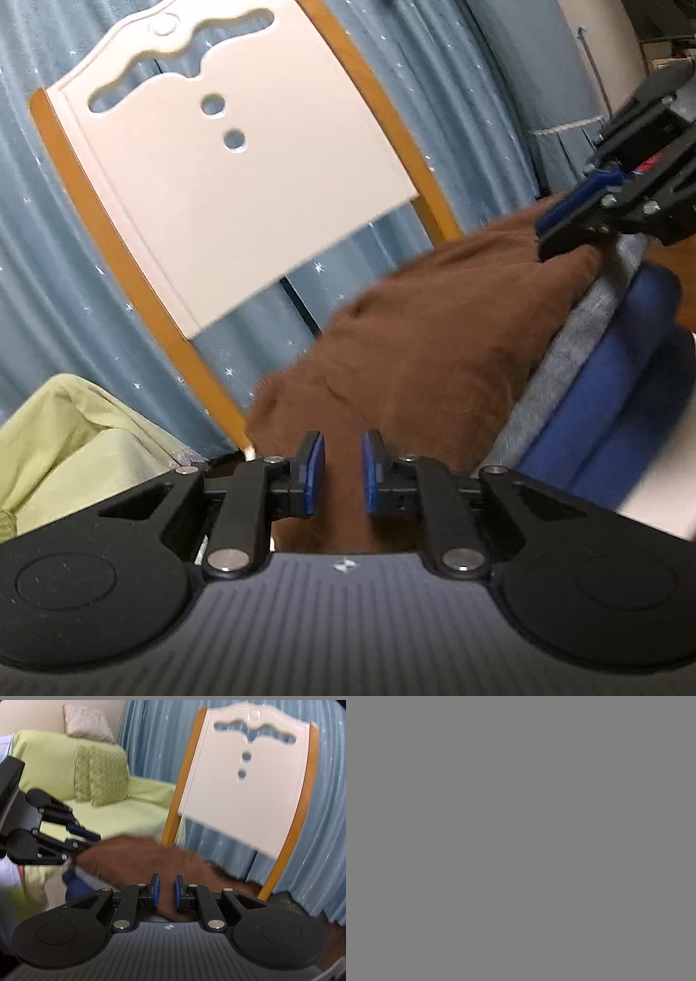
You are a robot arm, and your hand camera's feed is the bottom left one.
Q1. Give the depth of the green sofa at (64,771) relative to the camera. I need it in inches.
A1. About 30.0 inches.

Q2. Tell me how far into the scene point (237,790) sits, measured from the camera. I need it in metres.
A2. About 0.388 metres.

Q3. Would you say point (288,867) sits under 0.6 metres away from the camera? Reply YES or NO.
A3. NO.

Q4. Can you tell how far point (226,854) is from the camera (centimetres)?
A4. About 105.5 centimetres.

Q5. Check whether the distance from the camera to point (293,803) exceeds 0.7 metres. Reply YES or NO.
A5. NO.

